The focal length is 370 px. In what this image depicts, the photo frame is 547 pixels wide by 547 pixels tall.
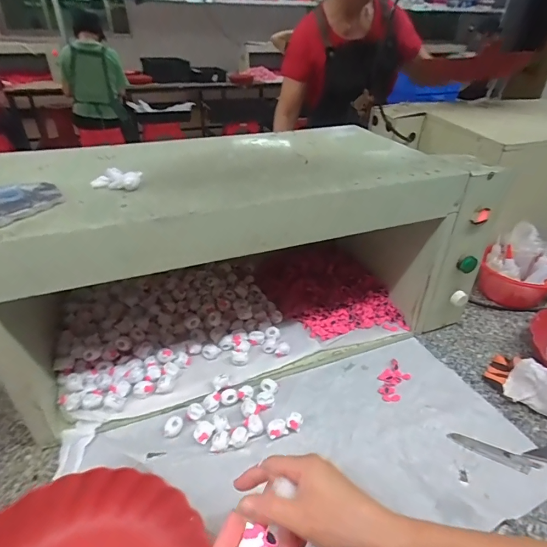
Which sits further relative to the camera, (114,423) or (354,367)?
(354,367)

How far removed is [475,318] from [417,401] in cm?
25.6

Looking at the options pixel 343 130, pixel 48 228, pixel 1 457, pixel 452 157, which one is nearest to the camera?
pixel 48 228

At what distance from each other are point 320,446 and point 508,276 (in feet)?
1.563

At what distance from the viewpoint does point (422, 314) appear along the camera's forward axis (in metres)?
0.642

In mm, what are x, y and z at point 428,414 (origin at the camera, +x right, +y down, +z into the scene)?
(218, 198, 519)

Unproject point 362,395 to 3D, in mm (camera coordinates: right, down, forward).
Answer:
(130, 178, 539)

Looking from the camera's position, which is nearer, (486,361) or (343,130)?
(486,361)

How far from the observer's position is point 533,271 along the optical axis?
29.16 inches

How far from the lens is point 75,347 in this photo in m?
0.548

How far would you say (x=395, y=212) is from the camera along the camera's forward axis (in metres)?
0.480

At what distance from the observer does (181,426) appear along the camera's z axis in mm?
489

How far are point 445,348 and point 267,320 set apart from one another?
30.6 centimetres

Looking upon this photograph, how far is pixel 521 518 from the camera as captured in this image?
16.02 inches

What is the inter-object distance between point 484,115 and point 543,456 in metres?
0.821

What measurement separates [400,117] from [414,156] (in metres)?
0.297

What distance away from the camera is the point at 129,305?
2.049 ft

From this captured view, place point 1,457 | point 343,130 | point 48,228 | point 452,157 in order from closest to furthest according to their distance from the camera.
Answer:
1. point 48,228
2. point 1,457
3. point 452,157
4. point 343,130

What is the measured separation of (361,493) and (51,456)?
0.387 meters

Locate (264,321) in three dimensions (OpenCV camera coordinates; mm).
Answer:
(-16, 82, 632)

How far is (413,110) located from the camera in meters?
0.812

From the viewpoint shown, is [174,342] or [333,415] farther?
[174,342]

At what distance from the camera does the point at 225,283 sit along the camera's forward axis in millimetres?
693
